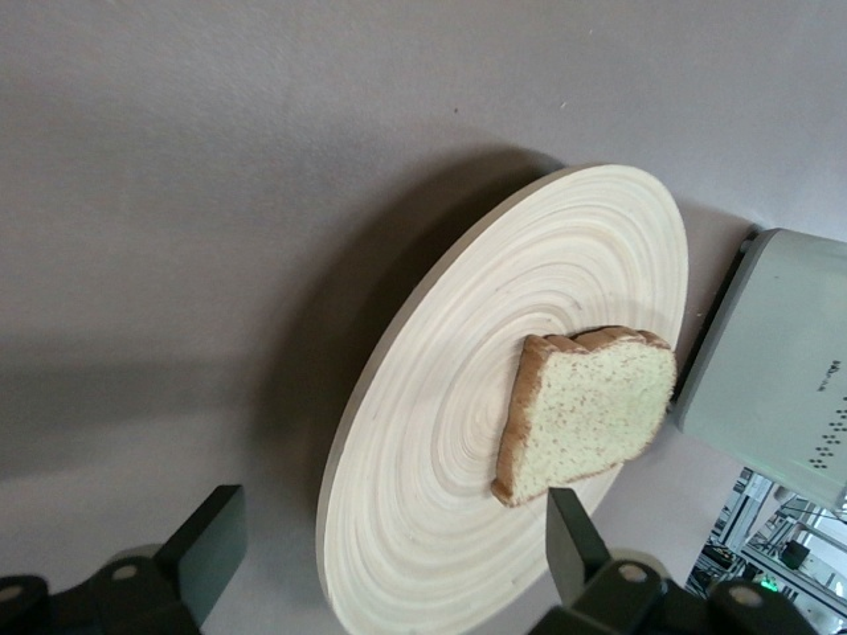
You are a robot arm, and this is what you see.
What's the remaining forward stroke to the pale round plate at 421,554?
0.11 m
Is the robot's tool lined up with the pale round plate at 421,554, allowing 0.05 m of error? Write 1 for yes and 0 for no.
0
